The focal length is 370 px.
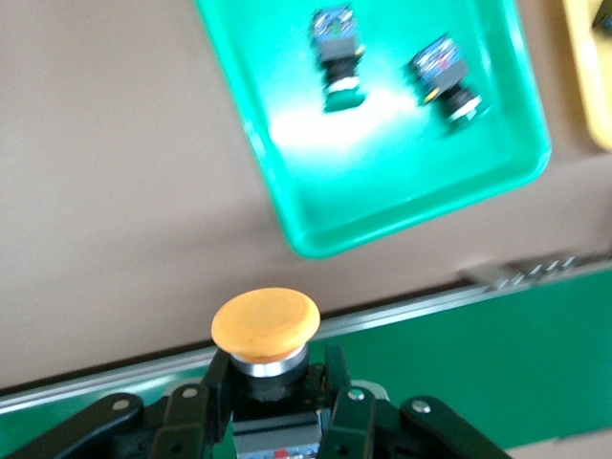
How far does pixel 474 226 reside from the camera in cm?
36.6

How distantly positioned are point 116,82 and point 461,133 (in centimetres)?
32.6

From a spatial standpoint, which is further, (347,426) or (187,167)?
(187,167)

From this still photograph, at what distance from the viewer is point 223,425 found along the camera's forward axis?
131mm

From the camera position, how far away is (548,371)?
32.0 centimetres

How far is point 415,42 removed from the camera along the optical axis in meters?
0.338

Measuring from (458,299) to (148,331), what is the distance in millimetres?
303

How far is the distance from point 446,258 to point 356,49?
0.215 m

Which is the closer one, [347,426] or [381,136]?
[347,426]

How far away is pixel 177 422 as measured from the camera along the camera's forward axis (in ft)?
0.337

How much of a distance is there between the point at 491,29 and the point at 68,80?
1.268ft

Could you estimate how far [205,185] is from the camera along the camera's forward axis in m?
0.355

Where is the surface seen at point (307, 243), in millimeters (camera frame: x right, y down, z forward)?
(-1, 11, 343)

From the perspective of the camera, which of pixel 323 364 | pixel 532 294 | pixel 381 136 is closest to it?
pixel 323 364

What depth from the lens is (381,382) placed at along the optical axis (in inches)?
12.48

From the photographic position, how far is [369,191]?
35.9 centimetres

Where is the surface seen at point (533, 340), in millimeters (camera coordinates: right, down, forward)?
(193, 94, 314)

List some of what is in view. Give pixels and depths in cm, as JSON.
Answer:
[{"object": "green tray", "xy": [401, 183], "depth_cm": 35.9}, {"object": "yellow-orange cap", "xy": [265, 324], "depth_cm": 13.6}]
